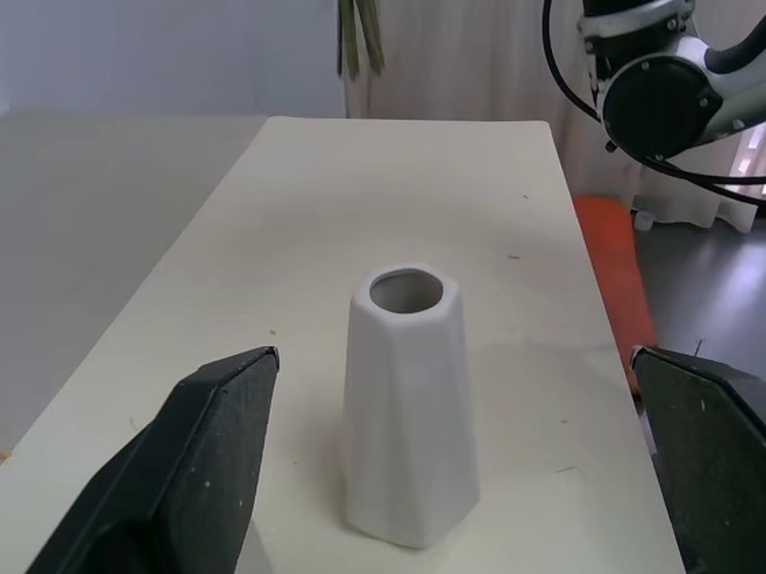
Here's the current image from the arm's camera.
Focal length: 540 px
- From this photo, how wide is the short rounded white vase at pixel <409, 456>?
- ~2.1 inches
